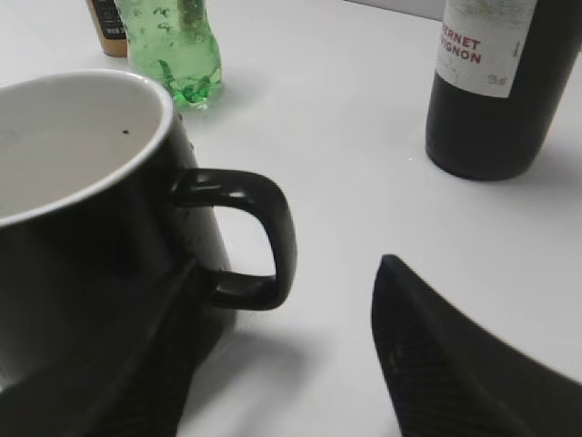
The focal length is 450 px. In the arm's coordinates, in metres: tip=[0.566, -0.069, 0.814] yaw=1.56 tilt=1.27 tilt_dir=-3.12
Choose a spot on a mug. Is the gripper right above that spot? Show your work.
Mug: at (107, 200)
Going straight down, the gripper lands at: (302, 383)
Error right in the image ~ -0.039 m
Error up in the image ~ 0.005 m
Image right, in the arm's axes = (cos(yaw), sin(yaw)) = (cos(1.56), sin(1.56)) = (0.011, 1.000)
Image up, in the arm's axes = (-sin(yaw), cos(yaw)) = (-1.000, 0.011)
Move = error right * image right + error up * image up = -0.039 * (0.011, 1.000) + 0.005 * (-1.000, 0.011) = (-0.005, -0.039) m
Goal = tip + move = (0.566, -0.069) + (-0.005, -0.039) = (0.561, -0.108) m
Distance to move = sqrt((-0.005)**2 + (-0.039)**2) = 0.039 m
Lined up (within 0.02 m)? 0.039 >= 0.02, so no
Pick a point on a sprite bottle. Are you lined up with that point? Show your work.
Sprite bottle: at (173, 47)
Going straight down, the gripper lands at: (302, 383)
Error right in the image ~ -0.071 m
Error up in the image ~ 0.201 m
Image right, in the arm's axes = (cos(yaw), sin(yaw)) = (cos(1.56), sin(1.56)) = (0.011, 1.000)
Image up, in the arm's axes = (-sin(yaw), cos(yaw)) = (-1.000, 0.011)
Move = error right * image right + error up * image up = -0.071 * (0.011, 1.000) + 0.201 * (-1.000, 0.011) = (-0.202, -0.069) m
Goal = tip + move = (0.566, -0.069) + (-0.202, -0.069) = (0.364, -0.138) m
Distance to move = sqrt((-0.202)**2 + (-0.069)**2) = 0.213 m
Lined up (within 0.02 m)? 0.213 >= 0.02, so no
